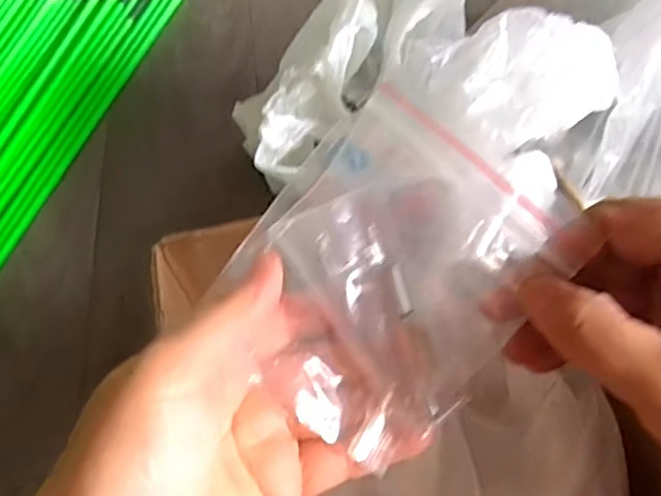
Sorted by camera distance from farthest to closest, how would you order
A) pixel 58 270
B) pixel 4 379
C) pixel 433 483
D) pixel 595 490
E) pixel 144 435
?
pixel 58 270
pixel 4 379
pixel 433 483
pixel 595 490
pixel 144 435

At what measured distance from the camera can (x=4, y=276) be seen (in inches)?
17.86

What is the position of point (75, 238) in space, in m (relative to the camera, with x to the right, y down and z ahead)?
(-0.180, -0.007, 0.461)

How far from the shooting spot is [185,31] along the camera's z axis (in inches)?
23.35

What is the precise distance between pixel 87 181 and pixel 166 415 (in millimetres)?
355

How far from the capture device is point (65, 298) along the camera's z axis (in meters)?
0.436

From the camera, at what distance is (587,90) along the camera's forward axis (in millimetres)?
324

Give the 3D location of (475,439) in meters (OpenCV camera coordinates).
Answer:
(0.071, 0.094, 0.320)

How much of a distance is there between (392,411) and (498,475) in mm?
105

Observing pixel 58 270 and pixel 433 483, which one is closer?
pixel 433 483

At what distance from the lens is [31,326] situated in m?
0.427

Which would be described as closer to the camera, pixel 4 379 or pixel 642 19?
pixel 642 19

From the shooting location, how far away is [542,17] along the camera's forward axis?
0.307 metres

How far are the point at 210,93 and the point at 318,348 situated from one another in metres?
0.357

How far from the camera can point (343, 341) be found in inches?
9.27

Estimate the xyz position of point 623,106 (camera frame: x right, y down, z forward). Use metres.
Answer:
(0.151, -0.073, 0.334)

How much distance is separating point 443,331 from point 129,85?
1.392 ft

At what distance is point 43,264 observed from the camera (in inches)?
17.83

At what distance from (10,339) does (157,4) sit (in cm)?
34.6

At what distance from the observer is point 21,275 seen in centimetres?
45.2

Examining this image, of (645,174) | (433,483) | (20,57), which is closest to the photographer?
(433,483)

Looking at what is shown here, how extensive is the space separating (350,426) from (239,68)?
0.400 m
